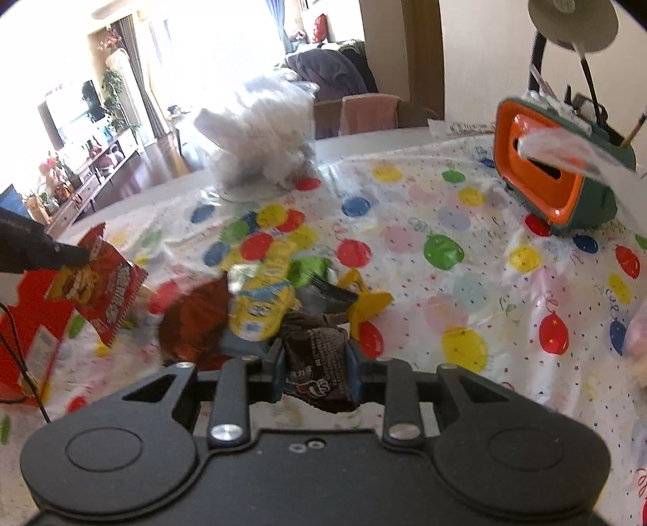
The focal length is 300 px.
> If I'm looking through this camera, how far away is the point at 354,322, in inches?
Approximately 10.0 in.
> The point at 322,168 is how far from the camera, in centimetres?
Looks like 49.0 cm.
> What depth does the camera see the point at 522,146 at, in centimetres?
It's about 18.2 cm away.
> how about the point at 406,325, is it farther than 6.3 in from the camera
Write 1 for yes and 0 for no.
1
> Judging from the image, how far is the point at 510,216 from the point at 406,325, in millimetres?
It's about 229 mm.
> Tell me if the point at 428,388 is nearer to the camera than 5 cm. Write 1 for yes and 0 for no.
0
